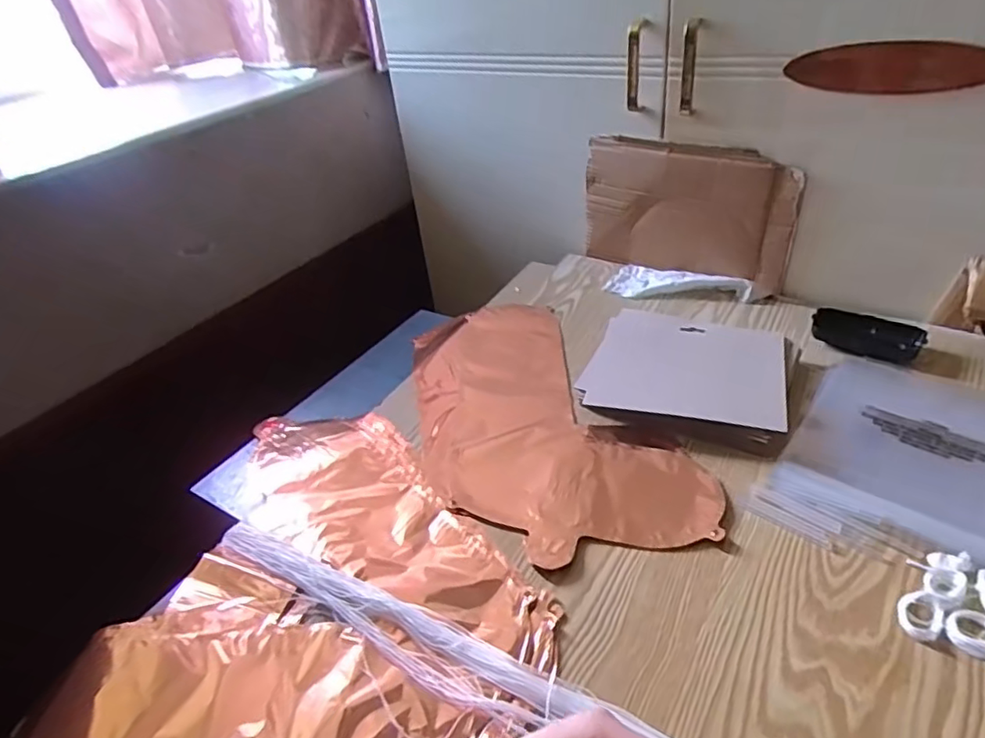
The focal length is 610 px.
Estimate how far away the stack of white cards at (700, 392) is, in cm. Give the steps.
Endpoints: (576, 379), (789, 431)
Physical span ≈ 23.6 cm
Span in the image = √((789 − 576)² + (431 − 379)²) = 219 px
Distance = focal length × physical span / span in the image = 610 × 23.6 / 219 = 65.7 cm
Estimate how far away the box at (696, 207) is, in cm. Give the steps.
Endpoints: (585, 180), (796, 230)
Physical span ≈ 28.5 cm
Span in the image = √((796 − 585)² + (230 − 180)²) = 217 px
Distance = focal length × physical span / span in the image = 610 × 28.5 / 217 = 80.1 cm
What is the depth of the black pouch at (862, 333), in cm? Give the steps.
Endpoints: (811, 319), (926, 344)
Physical span ≈ 13.3 cm
Span in the image = √((926 − 811)² + (344 − 319)²) = 118 px
Distance = focal length × physical span / span in the image = 610 × 13.3 / 118 = 68.8 cm
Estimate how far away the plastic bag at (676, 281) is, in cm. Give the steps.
Endpoints: (604, 290), (767, 295)
Physical span ≈ 21.8 cm
Span in the image = √((767 − 604)² + (295 − 290)²) = 163 px
Distance = focal length × physical span / span in the image = 610 × 21.8 / 163 = 81.6 cm
